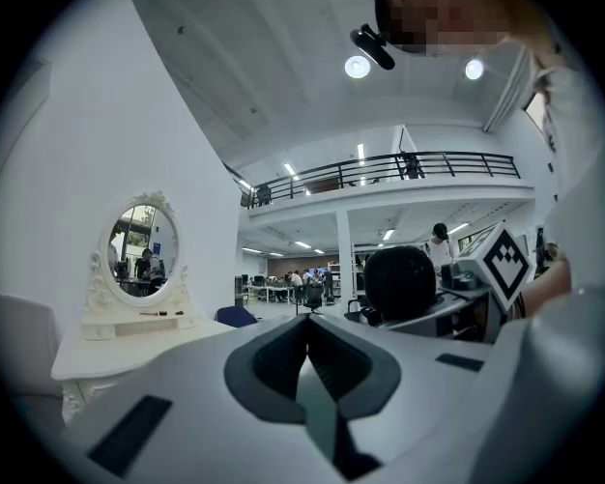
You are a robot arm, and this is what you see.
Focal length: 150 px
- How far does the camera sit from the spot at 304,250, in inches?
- Relative to the camera, the spot at 304,250 sits at a depth of 194.1 inches.
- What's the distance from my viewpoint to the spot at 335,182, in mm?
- The camera sees the spot at 335,182 at a depth of 2844 millimeters.
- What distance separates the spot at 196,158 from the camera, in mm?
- Along the camera's viewing axis, the spot at 196,158 is 941 millimeters out.
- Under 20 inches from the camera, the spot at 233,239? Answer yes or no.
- no
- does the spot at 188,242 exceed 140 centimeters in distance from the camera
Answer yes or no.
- no
